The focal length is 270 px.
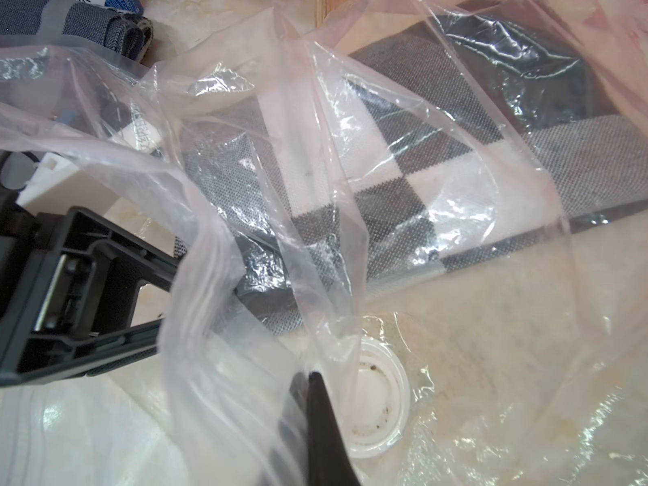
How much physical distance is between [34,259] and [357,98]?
201mm

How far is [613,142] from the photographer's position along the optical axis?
19.3 cm

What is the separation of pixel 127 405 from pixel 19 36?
1.293ft

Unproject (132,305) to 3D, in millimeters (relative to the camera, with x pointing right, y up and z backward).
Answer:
(-92, -28, -123)

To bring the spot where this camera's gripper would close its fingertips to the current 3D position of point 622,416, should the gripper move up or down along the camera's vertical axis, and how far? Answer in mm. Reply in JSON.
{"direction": "down", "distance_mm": 63}

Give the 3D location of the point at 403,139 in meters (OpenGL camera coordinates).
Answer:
(0.054, 0.067, -0.193)

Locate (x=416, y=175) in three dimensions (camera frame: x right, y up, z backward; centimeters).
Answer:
(6.0, 4.2, -18.6)

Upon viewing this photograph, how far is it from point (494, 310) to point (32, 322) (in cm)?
25.3

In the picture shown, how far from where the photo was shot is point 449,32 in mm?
221

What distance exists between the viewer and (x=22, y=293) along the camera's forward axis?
0.09 m

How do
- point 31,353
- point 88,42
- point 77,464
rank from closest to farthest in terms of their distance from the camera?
point 31,353
point 77,464
point 88,42

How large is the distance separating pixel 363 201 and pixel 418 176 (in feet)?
0.13

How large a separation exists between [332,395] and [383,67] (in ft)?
0.74

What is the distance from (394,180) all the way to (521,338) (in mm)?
139

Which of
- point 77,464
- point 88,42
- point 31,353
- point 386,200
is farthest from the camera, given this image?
point 88,42

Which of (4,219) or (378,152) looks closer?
(4,219)

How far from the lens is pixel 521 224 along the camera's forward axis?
0.18 meters

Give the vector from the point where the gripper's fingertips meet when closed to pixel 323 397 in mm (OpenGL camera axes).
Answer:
(7, 6, 14)

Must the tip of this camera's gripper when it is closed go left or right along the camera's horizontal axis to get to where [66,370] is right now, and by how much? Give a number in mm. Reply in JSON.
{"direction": "left", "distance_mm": 84}

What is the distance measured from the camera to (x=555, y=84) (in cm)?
20.7

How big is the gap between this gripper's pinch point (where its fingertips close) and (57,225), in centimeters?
11.8

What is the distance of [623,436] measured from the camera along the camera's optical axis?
0.681ft

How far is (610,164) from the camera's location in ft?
0.62

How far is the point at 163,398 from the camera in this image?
0.764 ft

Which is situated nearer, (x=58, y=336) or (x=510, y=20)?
(x=58, y=336)

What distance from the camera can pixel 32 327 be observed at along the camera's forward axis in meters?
0.08

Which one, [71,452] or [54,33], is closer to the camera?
[71,452]
